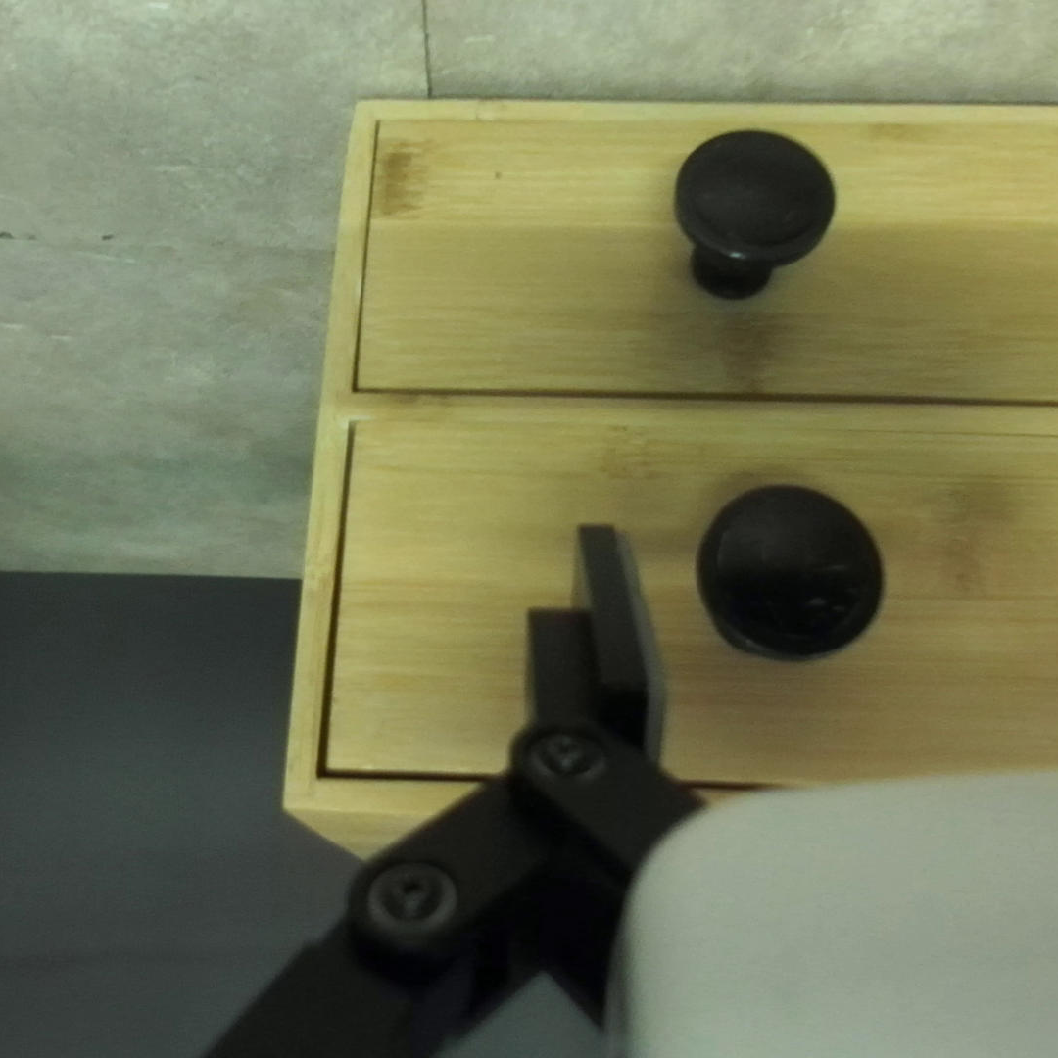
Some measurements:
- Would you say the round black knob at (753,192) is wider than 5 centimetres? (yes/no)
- no
